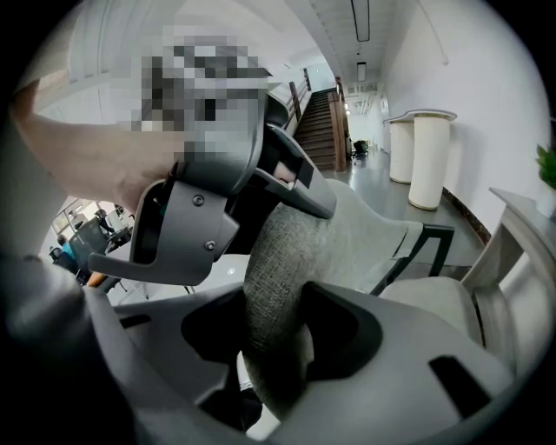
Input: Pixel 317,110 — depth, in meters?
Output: 3.242 m.
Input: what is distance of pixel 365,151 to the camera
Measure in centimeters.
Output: 348.3 cm.
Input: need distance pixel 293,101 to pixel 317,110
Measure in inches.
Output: 31.2 in.
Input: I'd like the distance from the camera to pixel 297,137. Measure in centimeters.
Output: 304.5 cm.
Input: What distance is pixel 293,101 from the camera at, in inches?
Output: 122.2 in.
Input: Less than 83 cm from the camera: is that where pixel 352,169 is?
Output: No.
